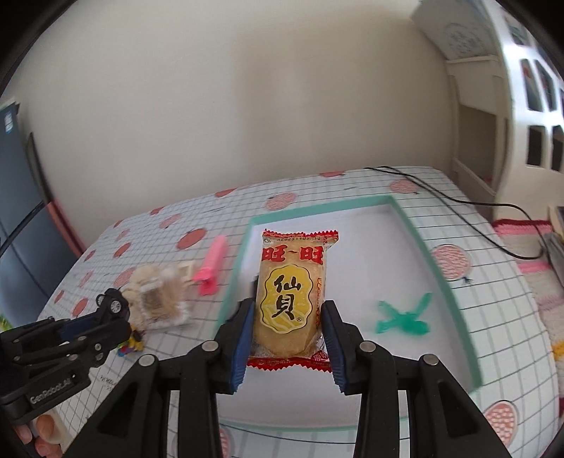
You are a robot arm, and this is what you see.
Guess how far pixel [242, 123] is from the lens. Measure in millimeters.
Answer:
approximately 487 millimeters
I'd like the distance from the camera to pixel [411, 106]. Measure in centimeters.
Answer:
approximately 37.3 centimeters
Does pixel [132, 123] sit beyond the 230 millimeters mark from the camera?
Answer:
yes
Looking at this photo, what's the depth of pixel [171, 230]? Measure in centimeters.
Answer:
approximately 46.7 centimeters
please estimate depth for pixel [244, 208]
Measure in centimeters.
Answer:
approximately 44.4 centimeters
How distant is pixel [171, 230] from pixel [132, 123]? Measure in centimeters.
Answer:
approximately 45.5 centimeters
